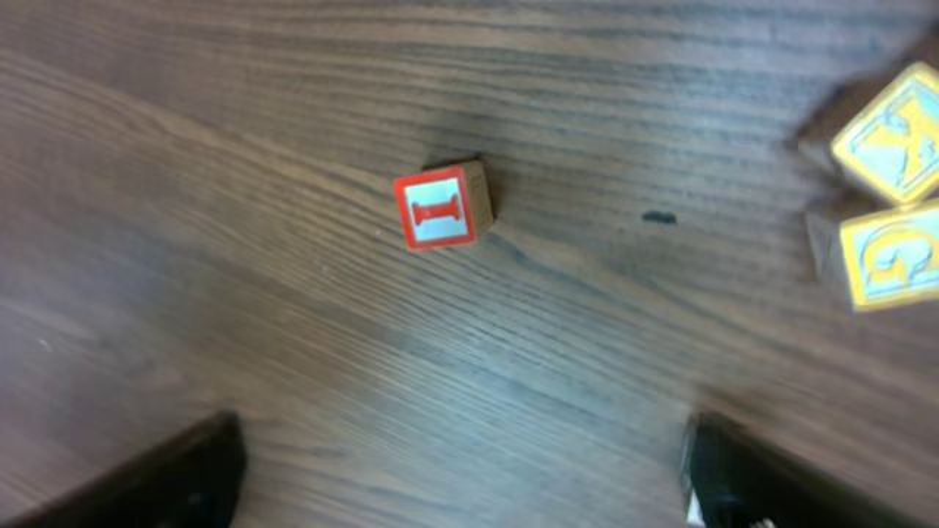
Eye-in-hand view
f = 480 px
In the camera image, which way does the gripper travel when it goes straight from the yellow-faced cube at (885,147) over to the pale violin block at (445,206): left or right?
left
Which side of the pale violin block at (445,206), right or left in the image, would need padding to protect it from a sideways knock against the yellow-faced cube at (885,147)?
right
